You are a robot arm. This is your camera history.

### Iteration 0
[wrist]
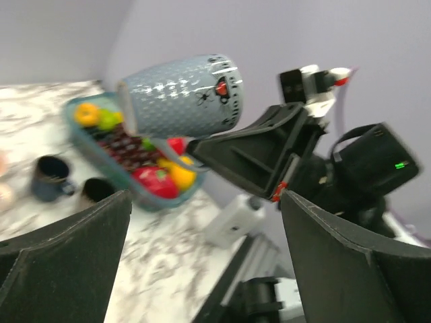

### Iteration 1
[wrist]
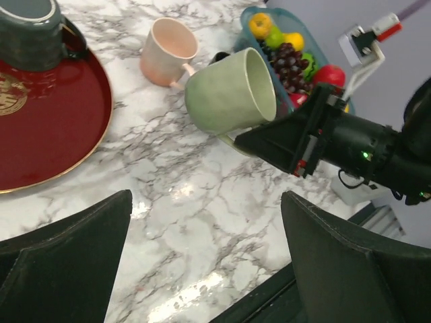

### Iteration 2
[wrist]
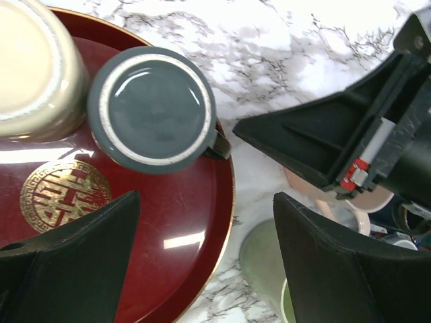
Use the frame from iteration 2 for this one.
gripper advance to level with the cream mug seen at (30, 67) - 51mm
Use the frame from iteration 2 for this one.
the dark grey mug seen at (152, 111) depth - 168mm
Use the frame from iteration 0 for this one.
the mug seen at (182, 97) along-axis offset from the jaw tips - 87mm
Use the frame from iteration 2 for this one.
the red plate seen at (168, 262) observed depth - 268mm
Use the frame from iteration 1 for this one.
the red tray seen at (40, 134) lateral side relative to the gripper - Left
